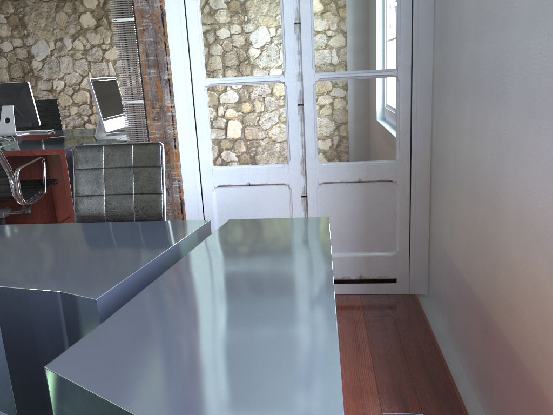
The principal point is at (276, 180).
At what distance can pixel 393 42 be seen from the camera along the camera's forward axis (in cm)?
229

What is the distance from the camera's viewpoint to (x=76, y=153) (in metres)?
2.20

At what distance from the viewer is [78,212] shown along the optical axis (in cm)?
220

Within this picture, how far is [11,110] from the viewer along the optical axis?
4392 mm

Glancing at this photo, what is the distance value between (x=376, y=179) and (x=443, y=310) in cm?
71

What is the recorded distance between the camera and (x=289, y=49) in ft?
7.63

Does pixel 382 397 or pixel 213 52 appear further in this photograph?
pixel 213 52

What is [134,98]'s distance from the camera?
2.45 metres

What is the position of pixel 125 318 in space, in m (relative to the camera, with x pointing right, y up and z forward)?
(-0.36, -0.32, 1.13)

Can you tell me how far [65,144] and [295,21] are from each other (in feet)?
7.30

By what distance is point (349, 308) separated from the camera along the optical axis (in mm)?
2449

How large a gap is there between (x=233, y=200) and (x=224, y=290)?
132 cm

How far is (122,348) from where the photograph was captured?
1.01 metres

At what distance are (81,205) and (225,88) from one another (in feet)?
2.92

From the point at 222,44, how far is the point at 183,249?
45.4 inches

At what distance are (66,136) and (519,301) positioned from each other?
3.81 m

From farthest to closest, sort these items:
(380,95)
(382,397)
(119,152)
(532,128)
(380,95) > (119,152) > (382,397) > (532,128)

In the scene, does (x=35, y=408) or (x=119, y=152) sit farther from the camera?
(x=119, y=152)

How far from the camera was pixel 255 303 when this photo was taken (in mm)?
1165

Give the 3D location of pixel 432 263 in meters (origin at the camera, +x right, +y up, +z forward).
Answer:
(0.80, -0.42, 2.45)

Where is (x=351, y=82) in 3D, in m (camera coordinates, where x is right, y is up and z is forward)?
(0.37, 0.48, 2.35)

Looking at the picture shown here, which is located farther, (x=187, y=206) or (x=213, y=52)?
(x=187, y=206)

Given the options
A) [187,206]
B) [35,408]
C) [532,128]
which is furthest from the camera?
[187,206]
